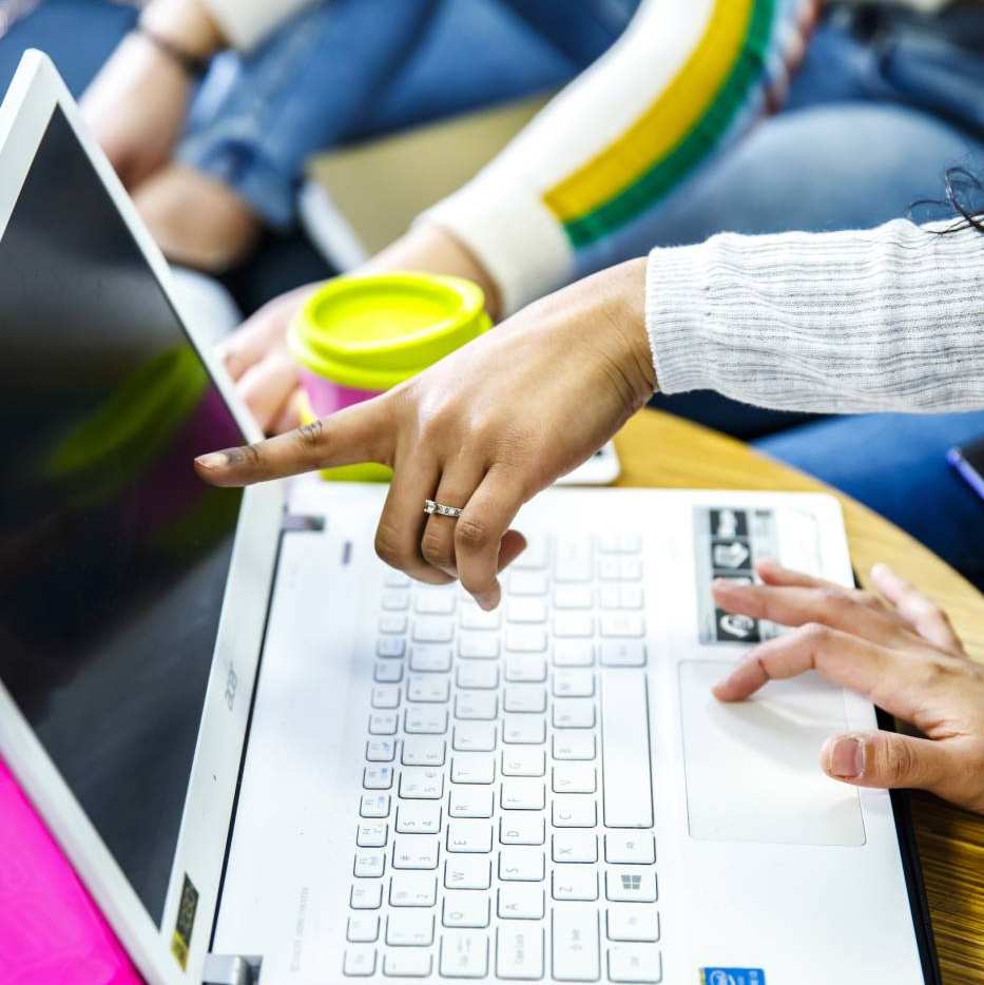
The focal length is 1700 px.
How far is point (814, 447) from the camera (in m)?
0.977
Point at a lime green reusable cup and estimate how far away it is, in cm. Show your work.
Location: (378, 341)
Opposite edges: (302, 398), (460, 277)
Span in the image = √((460 - 302)² + (398 - 277)²) = 199 px
Actual span ≈ 9.5 cm
Depth = focal length · actual span / span in the image = 1700 · 9.5 / 199 = 81.2 cm
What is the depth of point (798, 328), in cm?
70.9
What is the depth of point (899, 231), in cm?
70.9
